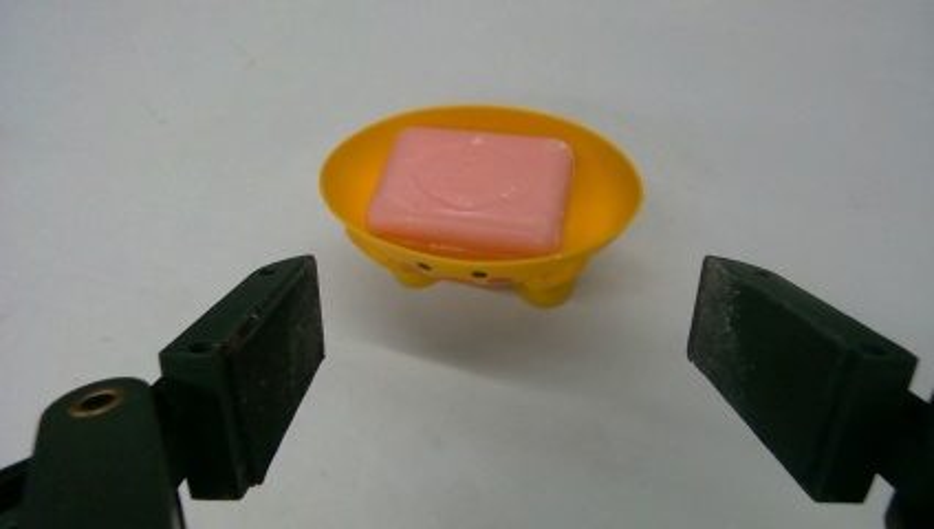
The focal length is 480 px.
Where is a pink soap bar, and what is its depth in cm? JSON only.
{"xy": [468, 203], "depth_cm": 18.2}
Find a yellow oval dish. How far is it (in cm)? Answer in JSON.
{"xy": [604, 203], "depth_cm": 19.3}
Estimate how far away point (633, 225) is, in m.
0.229
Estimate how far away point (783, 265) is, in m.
0.210
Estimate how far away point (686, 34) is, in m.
0.286
